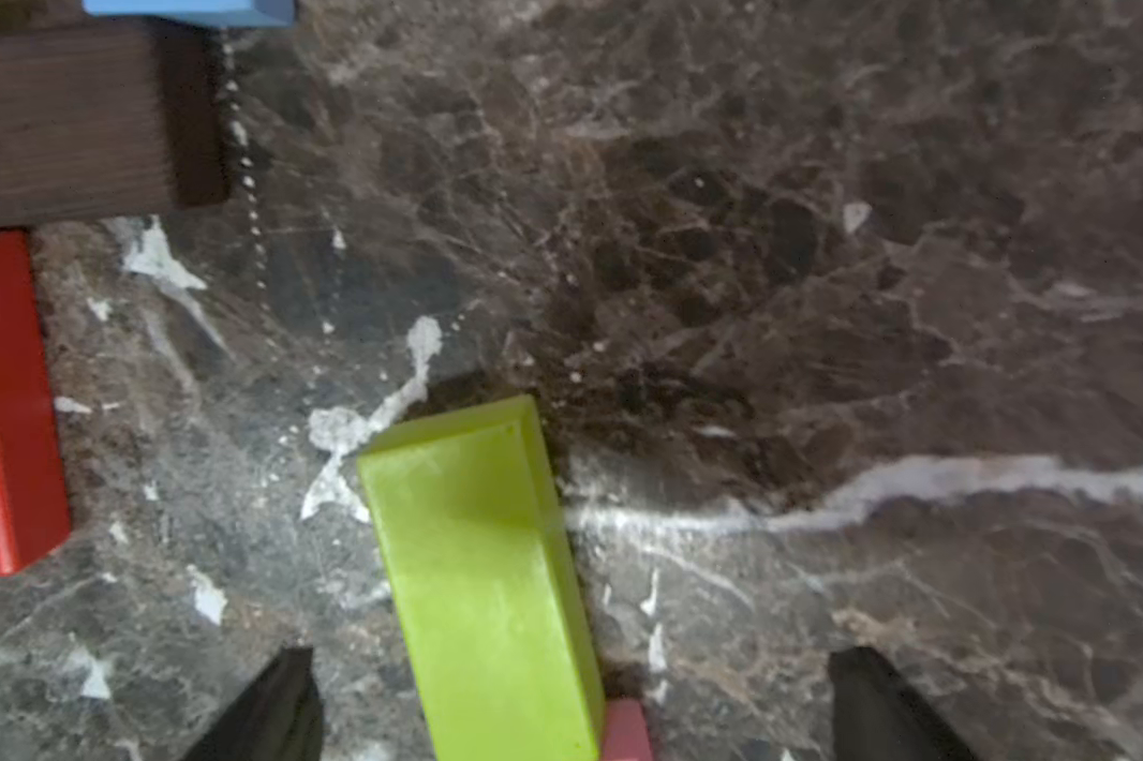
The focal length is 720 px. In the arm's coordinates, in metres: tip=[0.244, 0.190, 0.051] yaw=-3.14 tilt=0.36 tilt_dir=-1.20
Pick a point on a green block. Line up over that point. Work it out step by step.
Green block: pixel (479, 583)
Where the gripper would land: (605, 538)
Gap right in the picture ≈ -0.021 m
Gap up in the picture ≈ -0.002 m
Picture right, in the arm's axes = (cos(yaw), sin(yaw)) = (cos(-3.14), sin(-3.14)) = (-1.000, -0.002)
Picture up, in the arm's axes = (-sin(yaw), cos(yaw)) = (0.002, -1.000)
Move = gap right * picture right + gap up * picture up = -0.021 * (-1.000, -0.002) + (-0.002) * (0.002, -1.000) = (0.021, 0.002) m
Target = tip + move = (0.244, 0.190) + (0.021, 0.002) = (0.265, 0.192) m
Distance to move = sqrt(0.021^2 + 0.002^2) = 0.021 m
Lined up before moving (within 0.02 m)? 0.021 >= 0.02, so no
